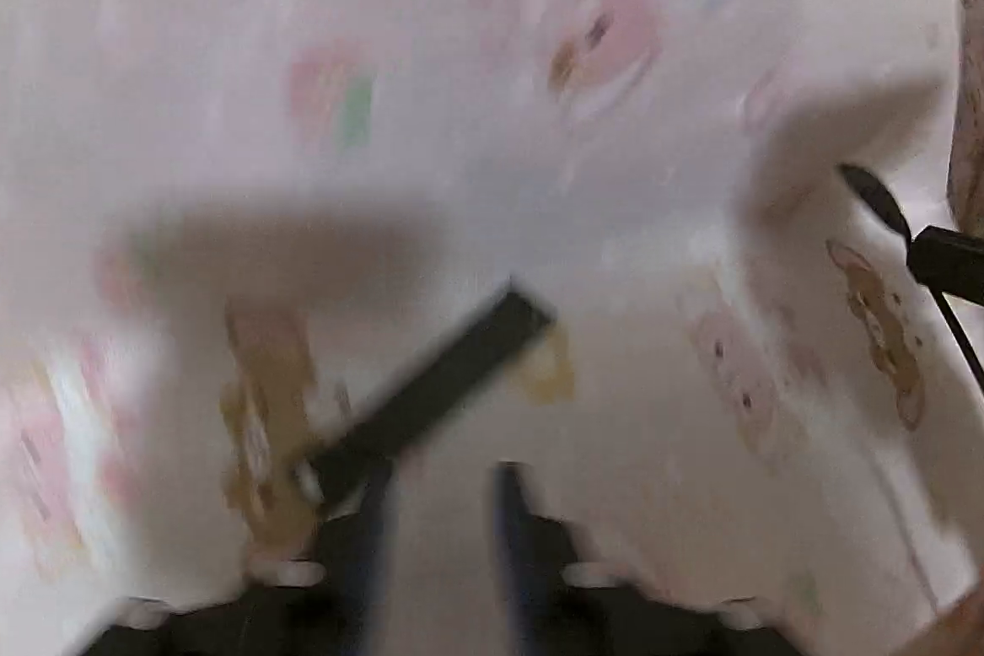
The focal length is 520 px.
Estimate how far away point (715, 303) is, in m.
0.190
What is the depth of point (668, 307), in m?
0.189
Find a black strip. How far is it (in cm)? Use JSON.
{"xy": [497, 337], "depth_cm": 18.3}
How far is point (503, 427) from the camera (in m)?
0.170
